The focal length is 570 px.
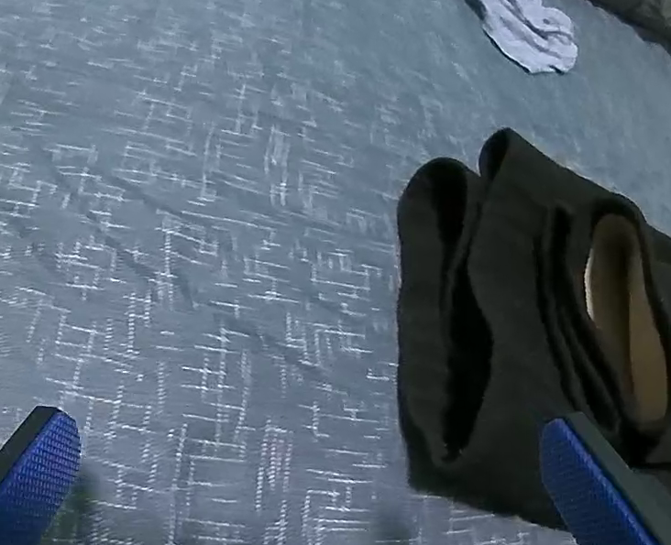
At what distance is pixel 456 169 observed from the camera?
11.45 inches

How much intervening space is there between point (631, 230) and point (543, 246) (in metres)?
0.048

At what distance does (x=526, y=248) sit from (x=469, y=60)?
10.01 inches

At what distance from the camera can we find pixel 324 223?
26.3 cm

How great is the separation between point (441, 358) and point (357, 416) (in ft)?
0.167

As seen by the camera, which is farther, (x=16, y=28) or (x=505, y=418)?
(x=16, y=28)

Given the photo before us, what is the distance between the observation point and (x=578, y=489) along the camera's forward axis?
0.318ft

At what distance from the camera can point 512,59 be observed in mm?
500

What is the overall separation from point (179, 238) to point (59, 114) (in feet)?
0.283

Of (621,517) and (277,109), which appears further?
(277,109)

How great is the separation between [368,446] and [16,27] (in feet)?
0.892

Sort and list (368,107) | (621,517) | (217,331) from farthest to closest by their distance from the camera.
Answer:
(368,107), (217,331), (621,517)

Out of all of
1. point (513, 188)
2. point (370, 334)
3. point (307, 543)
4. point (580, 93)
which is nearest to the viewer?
point (307, 543)

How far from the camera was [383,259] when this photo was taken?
0.266 m

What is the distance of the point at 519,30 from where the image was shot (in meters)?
0.535

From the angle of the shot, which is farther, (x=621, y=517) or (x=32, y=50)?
(x=32, y=50)

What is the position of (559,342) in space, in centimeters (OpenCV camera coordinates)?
(10.0, 3.1, 23.9)

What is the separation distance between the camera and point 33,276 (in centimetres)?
18.2

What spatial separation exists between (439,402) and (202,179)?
14.0 centimetres

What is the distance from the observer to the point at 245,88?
0.295 m

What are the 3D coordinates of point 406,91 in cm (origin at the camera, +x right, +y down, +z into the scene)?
(4.8, -12.1, 36.6)

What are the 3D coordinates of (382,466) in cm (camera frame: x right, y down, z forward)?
(1.8, 7.3, 20.7)

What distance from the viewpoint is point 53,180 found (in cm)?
20.9
